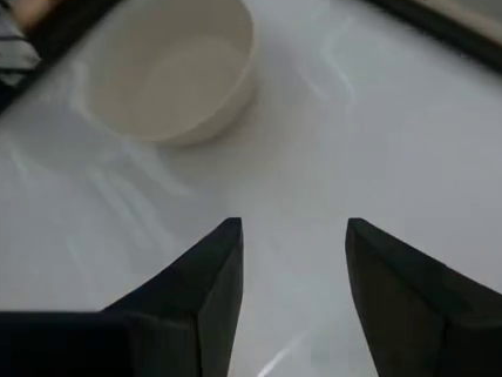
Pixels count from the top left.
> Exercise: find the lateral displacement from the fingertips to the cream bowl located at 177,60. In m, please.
Left 0.100 metres.
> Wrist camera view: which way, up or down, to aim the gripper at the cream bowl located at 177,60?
Up.
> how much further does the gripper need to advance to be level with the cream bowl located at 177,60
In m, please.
~0.349 metres.
